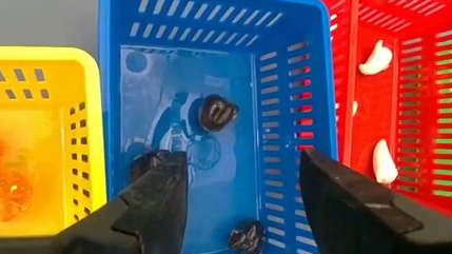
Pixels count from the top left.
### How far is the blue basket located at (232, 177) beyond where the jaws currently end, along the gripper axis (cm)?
8.3 cm

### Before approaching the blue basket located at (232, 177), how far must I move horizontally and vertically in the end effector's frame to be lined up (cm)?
0.4 cm to the right and 5.1 cm down

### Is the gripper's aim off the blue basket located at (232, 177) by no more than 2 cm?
No

